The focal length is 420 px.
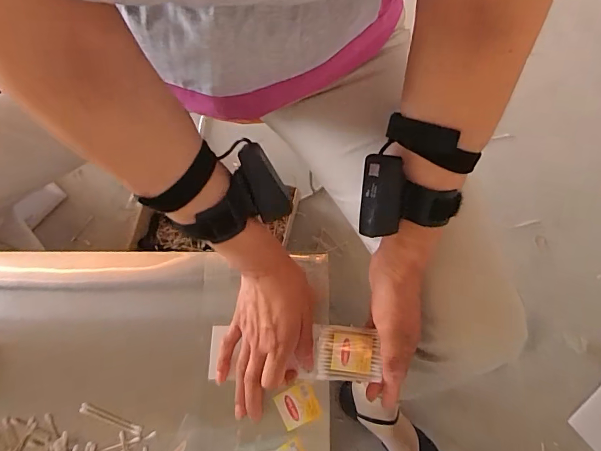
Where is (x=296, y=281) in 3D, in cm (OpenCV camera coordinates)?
(-0.4, 5.7, 42.1)

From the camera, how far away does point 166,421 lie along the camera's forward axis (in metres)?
0.46

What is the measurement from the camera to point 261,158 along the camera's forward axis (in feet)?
1.24

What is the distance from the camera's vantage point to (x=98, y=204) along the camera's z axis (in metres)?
0.96

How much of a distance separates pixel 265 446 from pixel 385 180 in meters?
0.31

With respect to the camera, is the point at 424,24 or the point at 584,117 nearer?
the point at 424,24

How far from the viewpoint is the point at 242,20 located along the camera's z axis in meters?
0.32

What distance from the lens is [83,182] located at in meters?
0.97

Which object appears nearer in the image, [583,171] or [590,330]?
[590,330]

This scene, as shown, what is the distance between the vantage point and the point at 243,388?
44.5 cm

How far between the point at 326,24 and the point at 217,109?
132mm

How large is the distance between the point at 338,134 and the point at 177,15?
0.21m

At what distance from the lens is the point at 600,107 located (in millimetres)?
1172

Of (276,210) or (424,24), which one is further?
(276,210)

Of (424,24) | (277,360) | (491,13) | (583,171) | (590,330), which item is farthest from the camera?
(583,171)

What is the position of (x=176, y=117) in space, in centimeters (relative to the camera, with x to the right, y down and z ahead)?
(-9.6, -8.4, 32.4)

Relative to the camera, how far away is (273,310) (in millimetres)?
416

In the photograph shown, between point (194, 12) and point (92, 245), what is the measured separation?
2.520ft

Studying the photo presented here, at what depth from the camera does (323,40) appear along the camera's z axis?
36.3 centimetres

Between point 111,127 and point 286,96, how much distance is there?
20.1cm

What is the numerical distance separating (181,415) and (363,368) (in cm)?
20.6

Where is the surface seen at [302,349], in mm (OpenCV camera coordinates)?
(2, 129, 435)

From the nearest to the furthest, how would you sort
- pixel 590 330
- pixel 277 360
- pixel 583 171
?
pixel 277 360 < pixel 590 330 < pixel 583 171
